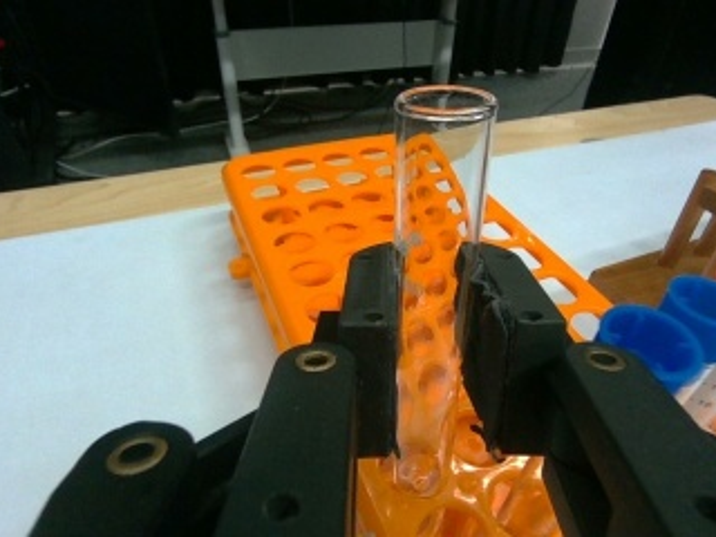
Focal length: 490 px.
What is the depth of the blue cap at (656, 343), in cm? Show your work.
Physical size ~ 1.8 cm
Edges: (609, 311), (697, 372)
Size in pixels = sqrt((697 - 609)**2 + (372 - 311)**2) = 107 px
Distance = focal length * physical size / size in pixels = 490 * 1.8 / 107 = 8.2 cm
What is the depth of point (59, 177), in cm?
150.3
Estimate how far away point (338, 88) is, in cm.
216.9
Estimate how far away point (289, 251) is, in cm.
20.9
